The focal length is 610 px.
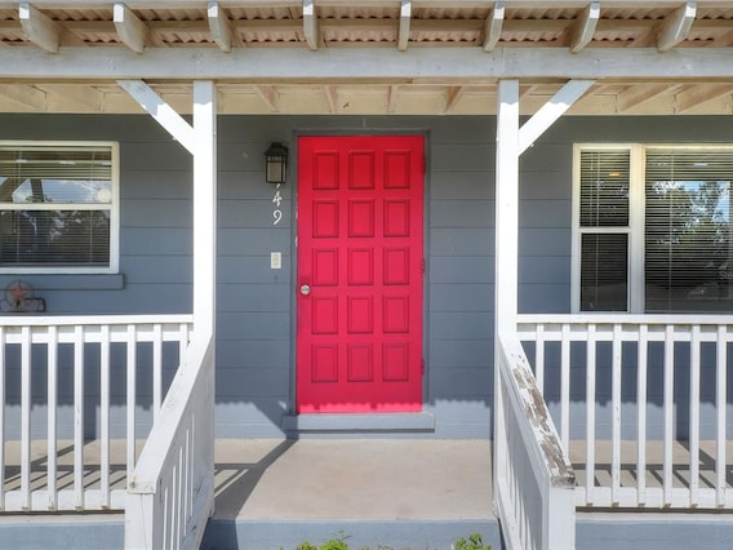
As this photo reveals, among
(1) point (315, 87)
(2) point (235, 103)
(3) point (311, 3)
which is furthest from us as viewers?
(2) point (235, 103)

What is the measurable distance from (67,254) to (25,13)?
6.64ft

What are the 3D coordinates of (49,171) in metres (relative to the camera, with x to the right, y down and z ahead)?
(-2.24, -0.73, 4.27)

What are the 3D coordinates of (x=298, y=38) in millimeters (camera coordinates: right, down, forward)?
(-335, -1169, 3009)

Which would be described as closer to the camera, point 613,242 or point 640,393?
point 640,393

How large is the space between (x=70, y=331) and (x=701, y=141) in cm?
418

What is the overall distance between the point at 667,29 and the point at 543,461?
2.06 m

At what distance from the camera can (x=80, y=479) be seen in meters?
2.92

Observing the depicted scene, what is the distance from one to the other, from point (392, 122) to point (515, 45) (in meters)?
1.33

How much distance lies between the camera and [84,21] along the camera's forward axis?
2.87 m

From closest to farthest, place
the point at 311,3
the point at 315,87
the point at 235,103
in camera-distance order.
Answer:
the point at 311,3 → the point at 315,87 → the point at 235,103

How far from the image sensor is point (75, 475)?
2902mm

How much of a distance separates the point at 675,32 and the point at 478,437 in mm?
2785

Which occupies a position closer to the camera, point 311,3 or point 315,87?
point 311,3

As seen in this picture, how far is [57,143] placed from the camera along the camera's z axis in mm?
4228

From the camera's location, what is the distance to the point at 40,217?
14.0 feet

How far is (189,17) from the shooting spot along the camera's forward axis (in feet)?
9.33

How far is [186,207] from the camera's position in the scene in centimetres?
427

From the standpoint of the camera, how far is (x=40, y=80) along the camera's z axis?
9.92ft

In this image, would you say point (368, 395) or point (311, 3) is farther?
point (368, 395)

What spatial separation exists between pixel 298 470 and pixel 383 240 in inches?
65.6

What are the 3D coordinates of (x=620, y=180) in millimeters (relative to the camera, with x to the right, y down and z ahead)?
(1795, -672, 4371)

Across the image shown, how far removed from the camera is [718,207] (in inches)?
173
